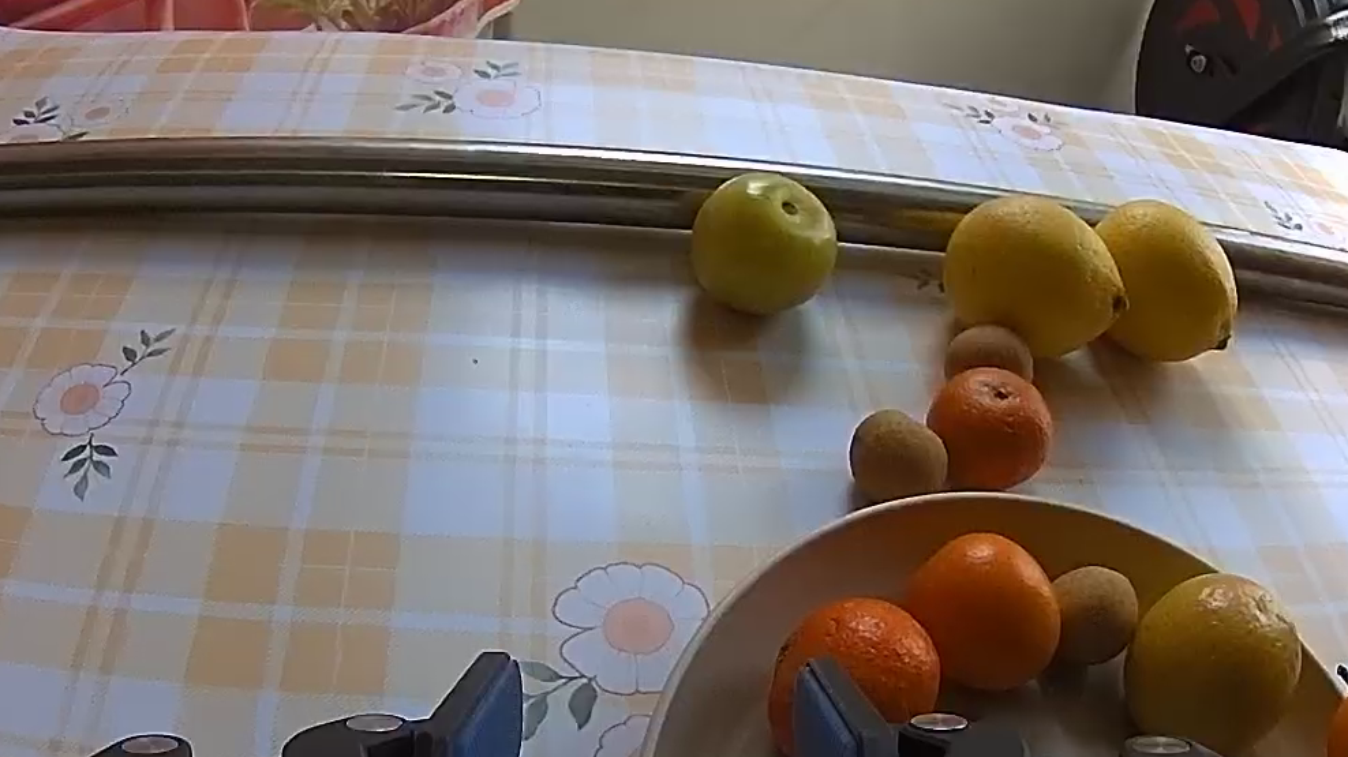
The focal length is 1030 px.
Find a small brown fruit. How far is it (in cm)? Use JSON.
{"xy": [894, 458], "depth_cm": 27.8}
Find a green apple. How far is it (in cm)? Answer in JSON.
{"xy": [766, 238], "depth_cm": 31.5}
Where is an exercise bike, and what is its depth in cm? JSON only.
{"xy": [1281, 27], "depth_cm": 105.2}
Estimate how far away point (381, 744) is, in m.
0.101
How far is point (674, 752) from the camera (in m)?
0.202
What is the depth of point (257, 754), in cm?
21.0
